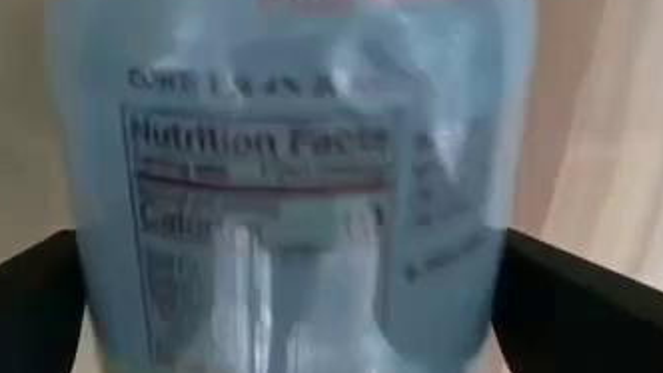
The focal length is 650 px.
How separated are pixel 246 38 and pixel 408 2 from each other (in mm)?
18

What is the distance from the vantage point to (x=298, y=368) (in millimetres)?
80

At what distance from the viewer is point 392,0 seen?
0.225 ft

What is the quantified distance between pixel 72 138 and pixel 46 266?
2.1 centimetres

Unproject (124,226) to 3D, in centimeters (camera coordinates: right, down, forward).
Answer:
(-2.5, 0.5, 7.6)

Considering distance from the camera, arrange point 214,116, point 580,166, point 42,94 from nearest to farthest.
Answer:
point 214,116 → point 42,94 → point 580,166

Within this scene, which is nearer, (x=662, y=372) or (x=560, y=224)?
(x=662, y=372)

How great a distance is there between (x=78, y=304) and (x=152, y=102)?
0.043 meters

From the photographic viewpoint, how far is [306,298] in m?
0.077

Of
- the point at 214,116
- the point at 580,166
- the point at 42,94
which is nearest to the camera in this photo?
the point at 214,116

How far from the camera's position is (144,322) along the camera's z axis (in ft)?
0.264

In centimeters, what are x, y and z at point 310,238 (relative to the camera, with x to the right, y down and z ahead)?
(-0.3, 0.6, 7.4)

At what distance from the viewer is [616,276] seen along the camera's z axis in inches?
3.64

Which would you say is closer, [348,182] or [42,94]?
[348,182]

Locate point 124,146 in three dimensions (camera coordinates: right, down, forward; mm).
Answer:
(-24, -4, 71)

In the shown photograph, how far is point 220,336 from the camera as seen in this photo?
0.078m

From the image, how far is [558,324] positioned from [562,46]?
70 millimetres

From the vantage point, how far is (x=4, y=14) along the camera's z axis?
113 millimetres

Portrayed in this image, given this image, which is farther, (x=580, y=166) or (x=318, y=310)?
(x=580, y=166)

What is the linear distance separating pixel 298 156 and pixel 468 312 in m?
0.036

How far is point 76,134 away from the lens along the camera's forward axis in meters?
0.075

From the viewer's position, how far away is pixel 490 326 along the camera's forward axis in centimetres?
11.0
